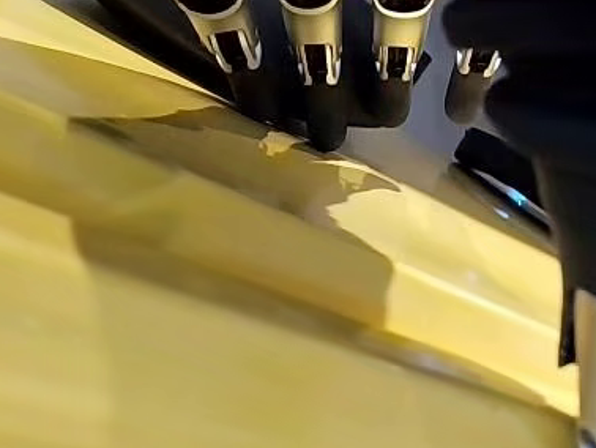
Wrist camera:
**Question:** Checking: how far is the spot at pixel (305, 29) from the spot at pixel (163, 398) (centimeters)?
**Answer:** 11.1 cm

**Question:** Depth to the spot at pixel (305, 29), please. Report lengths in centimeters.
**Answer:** 14.1 cm

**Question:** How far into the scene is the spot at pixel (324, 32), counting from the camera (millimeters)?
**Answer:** 142 mm

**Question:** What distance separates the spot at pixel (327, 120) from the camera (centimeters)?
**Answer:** 16.3 cm

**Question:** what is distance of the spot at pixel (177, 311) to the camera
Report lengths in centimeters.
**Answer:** 6.2 cm

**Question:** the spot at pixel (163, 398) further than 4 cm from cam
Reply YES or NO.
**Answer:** YES

